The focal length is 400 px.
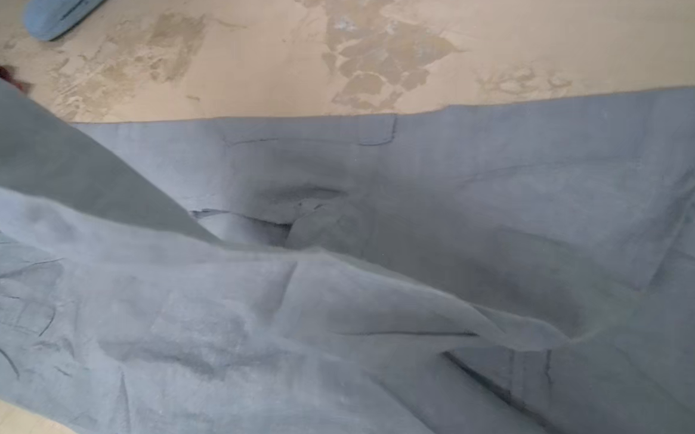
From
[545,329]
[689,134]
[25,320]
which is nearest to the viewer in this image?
[545,329]

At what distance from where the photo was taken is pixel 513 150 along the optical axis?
0.894 ft

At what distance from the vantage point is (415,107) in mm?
311

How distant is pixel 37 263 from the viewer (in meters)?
0.304

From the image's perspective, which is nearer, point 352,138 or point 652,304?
point 652,304

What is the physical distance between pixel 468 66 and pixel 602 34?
0.255 ft

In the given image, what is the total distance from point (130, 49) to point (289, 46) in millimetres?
187

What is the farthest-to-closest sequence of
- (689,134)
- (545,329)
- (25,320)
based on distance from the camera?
(25,320), (689,134), (545,329)

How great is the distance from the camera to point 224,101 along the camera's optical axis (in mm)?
347

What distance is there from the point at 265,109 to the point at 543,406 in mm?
264

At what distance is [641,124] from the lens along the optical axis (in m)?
0.264

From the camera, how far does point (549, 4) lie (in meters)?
0.324

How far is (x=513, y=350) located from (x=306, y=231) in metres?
0.125

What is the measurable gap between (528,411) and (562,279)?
0.065 m

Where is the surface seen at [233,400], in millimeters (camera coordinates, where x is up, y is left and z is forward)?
(-109, 72, 239)

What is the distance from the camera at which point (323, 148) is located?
0.959ft

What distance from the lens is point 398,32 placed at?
1.112 ft

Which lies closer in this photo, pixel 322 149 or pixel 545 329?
pixel 545 329

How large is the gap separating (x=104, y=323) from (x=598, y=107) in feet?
1.129

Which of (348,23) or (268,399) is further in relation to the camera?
(348,23)

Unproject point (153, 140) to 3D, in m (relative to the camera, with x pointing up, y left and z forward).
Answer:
(0.064, 0.174, 0.335)

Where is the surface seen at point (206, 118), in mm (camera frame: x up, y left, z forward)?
(81, 125, 342)

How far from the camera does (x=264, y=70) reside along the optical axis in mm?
351
